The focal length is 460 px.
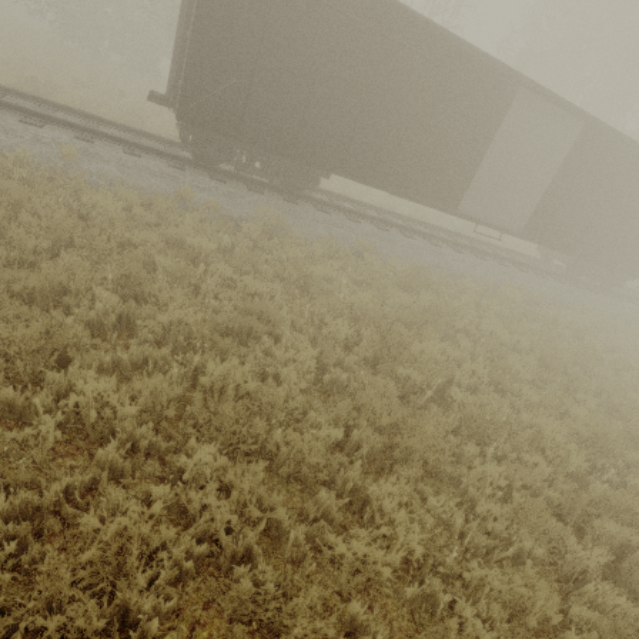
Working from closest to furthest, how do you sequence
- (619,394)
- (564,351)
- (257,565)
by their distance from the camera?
1. (257,565)
2. (619,394)
3. (564,351)

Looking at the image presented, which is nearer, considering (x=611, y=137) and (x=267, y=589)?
(x=267, y=589)

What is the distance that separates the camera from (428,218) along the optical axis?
19.6m

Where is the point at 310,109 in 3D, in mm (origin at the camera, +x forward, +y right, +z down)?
(11026, -210, -4750)

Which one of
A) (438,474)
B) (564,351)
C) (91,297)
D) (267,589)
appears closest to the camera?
(267,589)

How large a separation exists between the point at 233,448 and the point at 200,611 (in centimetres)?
160

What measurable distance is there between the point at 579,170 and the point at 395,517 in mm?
14068

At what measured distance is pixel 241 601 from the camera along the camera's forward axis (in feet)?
10.4

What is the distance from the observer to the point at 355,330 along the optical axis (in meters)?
8.34

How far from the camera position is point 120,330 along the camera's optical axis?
6.07m

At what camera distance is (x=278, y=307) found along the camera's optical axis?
729 centimetres

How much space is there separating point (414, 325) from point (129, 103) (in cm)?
1550

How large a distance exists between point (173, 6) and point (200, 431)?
75.3 ft

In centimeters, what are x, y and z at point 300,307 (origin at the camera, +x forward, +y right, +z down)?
(848, -35, -18)

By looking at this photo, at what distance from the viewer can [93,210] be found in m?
8.20

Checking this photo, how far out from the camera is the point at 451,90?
11.8 metres

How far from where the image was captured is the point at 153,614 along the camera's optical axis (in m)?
2.92

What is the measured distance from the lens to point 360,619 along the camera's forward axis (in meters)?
3.48

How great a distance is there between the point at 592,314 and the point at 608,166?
4.66 meters

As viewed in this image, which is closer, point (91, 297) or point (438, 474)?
point (438, 474)

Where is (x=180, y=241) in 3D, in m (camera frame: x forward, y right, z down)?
(8.98, -2.67, -1.44)

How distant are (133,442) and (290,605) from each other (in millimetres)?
2167
